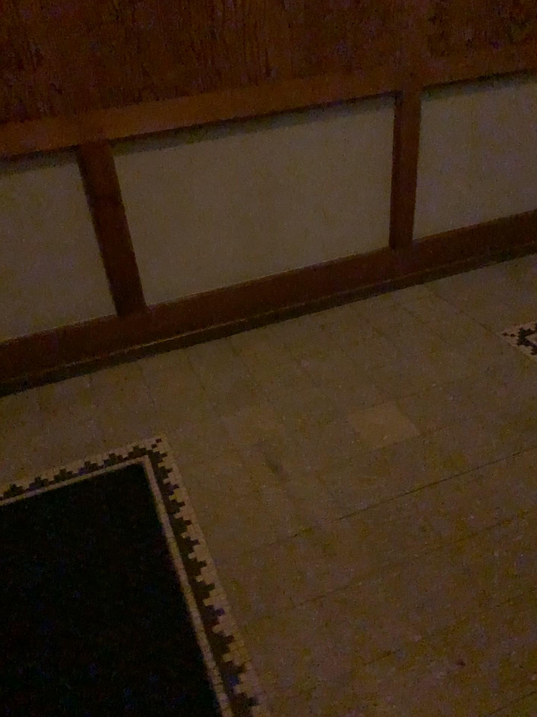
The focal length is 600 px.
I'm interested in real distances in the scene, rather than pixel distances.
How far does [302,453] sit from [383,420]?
1.06 feet

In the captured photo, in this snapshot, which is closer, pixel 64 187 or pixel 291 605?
pixel 291 605

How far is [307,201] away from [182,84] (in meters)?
0.71

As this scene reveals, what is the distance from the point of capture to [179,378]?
2.36 metres

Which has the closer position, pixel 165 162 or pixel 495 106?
pixel 165 162

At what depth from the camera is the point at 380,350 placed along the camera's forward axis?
7.98 feet

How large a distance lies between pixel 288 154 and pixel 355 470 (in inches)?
50.0

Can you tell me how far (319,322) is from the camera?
265 centimetres

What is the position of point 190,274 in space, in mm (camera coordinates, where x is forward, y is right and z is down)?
(2473, -320, -316)

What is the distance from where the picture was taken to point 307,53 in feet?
7.10

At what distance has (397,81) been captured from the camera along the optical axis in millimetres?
2348

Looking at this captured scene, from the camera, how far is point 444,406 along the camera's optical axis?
2100mm

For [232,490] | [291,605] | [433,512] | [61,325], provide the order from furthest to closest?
[61,325]
[232,490]
[433,512]
[291,605]

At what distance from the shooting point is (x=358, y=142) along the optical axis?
8.02ft

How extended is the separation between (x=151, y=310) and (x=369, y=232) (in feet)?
3.41

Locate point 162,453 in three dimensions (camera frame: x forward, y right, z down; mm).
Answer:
(2004, -354, 346)

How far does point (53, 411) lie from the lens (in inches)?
88.8

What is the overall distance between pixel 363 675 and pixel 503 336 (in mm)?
1536

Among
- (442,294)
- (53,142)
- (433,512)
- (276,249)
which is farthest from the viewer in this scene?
(442,294)

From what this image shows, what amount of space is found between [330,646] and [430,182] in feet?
6.62

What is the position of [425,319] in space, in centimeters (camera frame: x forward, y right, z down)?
(260, 69, -14)

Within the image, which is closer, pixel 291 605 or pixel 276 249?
pixel 291 605

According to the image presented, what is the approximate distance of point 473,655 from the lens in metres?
1.36
